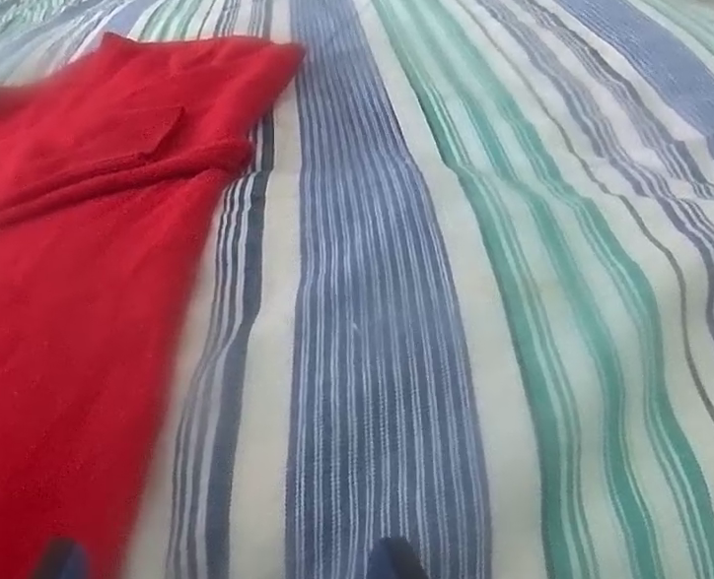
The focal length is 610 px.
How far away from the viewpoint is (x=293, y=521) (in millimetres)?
139

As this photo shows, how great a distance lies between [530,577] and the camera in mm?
122

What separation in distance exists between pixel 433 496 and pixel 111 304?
127 mm

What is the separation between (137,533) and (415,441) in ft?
0.247

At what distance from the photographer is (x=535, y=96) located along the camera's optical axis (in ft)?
0.963

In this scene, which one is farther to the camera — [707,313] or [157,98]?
[157,98]

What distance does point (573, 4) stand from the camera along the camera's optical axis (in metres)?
0.389

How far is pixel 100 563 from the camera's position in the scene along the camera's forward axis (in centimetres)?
12.9

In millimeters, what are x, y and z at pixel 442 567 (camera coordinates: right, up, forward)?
(22, -61, 127)

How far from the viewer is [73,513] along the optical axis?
0.454ft

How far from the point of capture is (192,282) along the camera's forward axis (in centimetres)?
20.9

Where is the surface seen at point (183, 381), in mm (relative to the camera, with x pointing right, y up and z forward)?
(-51, -27, 174)

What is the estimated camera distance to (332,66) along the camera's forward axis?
354mm

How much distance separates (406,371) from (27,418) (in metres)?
0.115

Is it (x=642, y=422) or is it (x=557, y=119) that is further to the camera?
(x=557, y=119)

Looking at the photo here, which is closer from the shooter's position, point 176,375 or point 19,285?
point 176,375

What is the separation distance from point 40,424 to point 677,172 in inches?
10.25

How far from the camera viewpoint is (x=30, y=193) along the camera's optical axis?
0.906ft

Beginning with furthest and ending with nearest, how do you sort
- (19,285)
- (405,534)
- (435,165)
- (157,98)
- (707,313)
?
(157,98), (435,165), (19,285), (707,313), (405,534)

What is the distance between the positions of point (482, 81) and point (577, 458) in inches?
8.96

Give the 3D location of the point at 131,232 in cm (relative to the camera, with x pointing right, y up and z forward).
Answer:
(-8.8, 2.4, 23.0)

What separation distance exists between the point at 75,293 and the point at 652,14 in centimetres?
40.9

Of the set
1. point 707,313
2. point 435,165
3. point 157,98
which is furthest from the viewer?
point 157,98
